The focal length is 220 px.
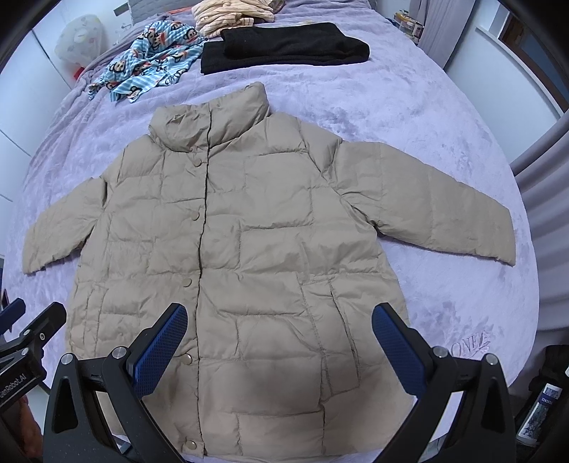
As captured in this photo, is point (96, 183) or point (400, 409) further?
point (96, 183)

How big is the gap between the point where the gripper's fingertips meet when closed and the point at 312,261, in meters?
0.156

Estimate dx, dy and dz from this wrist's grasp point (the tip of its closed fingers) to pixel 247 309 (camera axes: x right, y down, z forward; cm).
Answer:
(-3.8, 4.2, 12.9)

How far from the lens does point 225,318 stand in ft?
0.839

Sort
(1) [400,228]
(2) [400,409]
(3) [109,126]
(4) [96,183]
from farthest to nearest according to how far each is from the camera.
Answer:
(3) [109,126], (4) [96,183], (1) [400,228], (2) [400,409]

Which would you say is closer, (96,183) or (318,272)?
(318,272)

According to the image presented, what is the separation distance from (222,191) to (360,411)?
0.368 m

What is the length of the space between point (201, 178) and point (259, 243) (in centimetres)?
15.7

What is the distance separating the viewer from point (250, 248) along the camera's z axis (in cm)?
29.3

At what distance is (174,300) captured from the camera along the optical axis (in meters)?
0.262

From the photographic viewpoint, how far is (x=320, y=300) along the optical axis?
264mm

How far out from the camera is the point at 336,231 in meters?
0.282

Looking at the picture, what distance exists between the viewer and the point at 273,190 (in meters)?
0.316

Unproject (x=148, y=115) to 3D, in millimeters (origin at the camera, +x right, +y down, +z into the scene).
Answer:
(-326, -325, 411)

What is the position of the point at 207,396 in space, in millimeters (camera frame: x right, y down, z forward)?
(-86, 186, 212)

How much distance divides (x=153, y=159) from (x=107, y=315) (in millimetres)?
284

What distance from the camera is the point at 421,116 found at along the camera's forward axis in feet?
1.230

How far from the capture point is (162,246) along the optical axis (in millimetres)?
299

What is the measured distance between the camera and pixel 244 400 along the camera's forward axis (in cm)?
21.0

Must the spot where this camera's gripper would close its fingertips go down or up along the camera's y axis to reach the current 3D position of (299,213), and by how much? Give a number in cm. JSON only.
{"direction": "up", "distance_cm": 7.8}

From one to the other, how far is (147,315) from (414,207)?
0.417m

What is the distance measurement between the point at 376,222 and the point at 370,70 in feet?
1.651

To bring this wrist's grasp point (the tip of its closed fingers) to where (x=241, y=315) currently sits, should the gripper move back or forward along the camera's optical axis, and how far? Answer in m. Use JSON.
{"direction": "forward", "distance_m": 0.128}

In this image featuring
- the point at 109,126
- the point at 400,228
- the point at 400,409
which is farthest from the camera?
the point at 109,126

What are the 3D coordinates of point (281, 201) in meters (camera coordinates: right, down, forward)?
(0.006, -0.061, 0.309)

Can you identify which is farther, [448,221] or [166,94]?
[166,94]

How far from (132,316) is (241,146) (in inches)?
12.55
